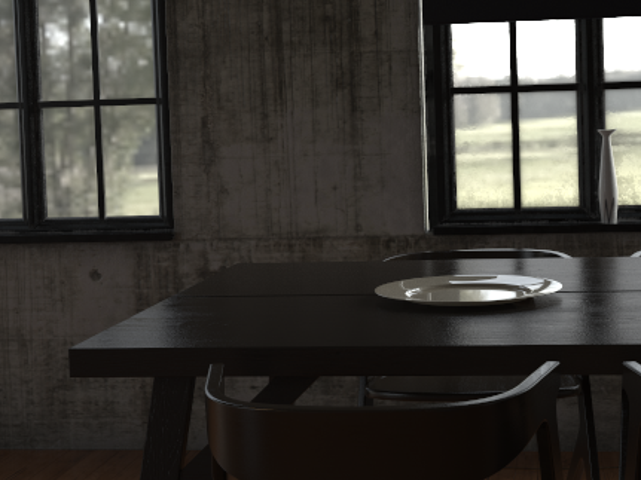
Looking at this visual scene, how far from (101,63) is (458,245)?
1848 millimetres

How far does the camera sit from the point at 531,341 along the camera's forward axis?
2.99 metres

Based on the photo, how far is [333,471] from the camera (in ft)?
8.16

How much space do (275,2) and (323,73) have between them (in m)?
0.38

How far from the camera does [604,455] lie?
5.69m

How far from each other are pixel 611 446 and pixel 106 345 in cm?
321

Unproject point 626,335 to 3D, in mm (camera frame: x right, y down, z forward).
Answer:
(704, 218, 3013)

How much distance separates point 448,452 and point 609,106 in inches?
139

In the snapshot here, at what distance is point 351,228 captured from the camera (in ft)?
19.2

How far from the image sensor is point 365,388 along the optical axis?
446 cm

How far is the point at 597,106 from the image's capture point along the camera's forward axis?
5.69 m

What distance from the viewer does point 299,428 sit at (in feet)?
8.15

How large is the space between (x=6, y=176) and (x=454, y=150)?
210 centimetres

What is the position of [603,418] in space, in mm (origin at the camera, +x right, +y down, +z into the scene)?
(1235, 778, 5752)

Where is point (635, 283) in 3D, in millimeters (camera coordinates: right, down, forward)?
(923, 126, 3831)

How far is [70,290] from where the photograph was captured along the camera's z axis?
613cm

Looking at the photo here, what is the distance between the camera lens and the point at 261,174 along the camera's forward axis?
5.91m

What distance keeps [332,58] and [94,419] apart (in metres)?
1.99
